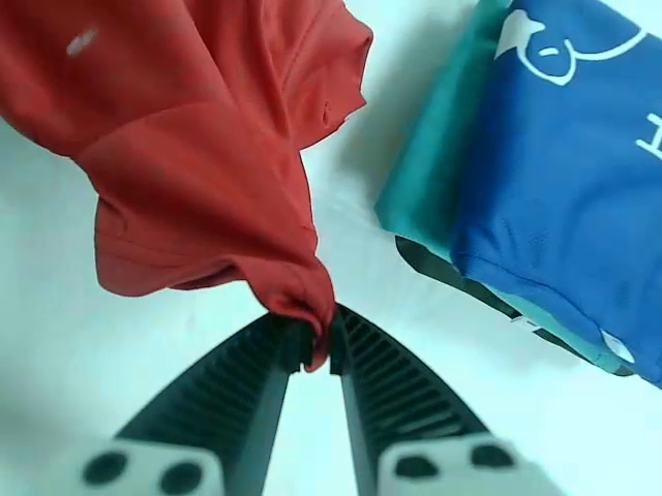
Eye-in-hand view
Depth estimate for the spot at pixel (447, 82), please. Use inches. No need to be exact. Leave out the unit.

8

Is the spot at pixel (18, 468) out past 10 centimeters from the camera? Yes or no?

Yes

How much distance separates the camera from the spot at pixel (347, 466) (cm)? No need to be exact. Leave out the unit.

27

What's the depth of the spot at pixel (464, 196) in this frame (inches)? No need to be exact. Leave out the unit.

8

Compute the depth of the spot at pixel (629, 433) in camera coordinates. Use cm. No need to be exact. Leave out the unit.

30

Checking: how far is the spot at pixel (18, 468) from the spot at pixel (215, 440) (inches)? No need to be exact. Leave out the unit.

9

